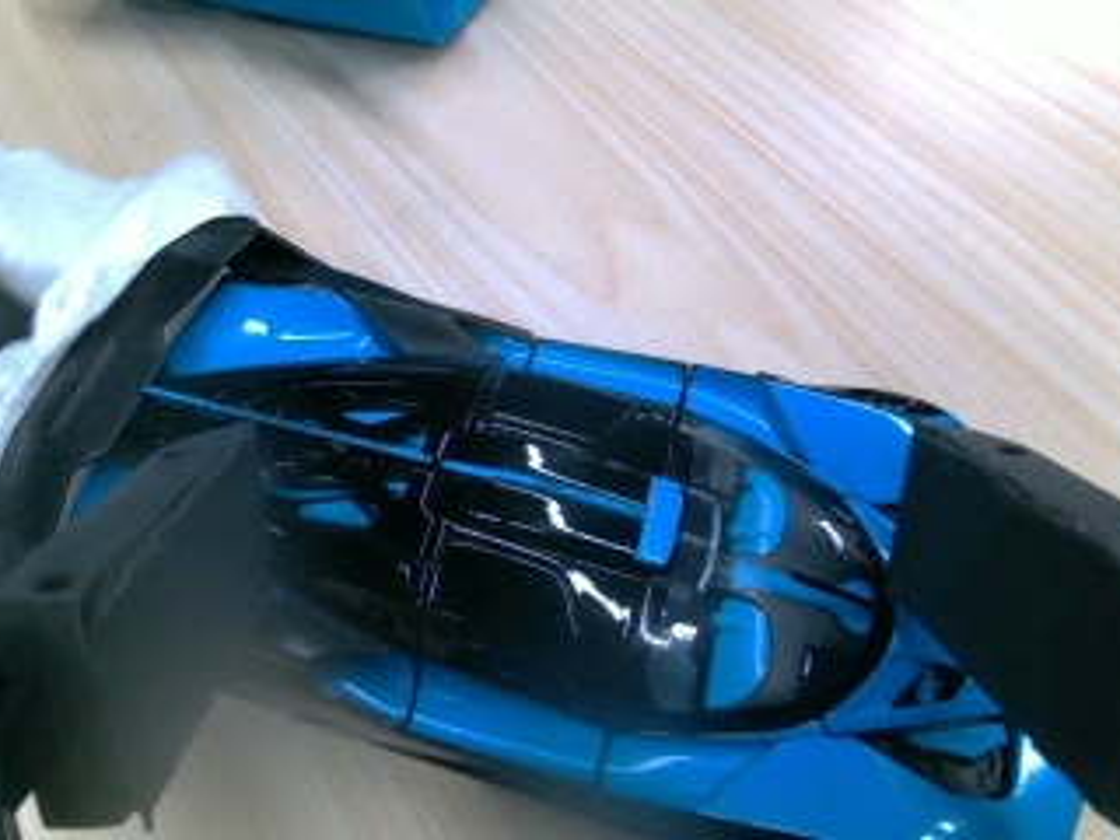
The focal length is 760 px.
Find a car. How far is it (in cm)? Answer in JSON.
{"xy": [582, 607], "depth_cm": 9.2}
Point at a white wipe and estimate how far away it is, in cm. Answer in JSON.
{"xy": [57, 232], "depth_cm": 12.4}
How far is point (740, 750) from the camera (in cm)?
9.1
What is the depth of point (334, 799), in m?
0.110
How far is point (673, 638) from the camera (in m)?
0.093
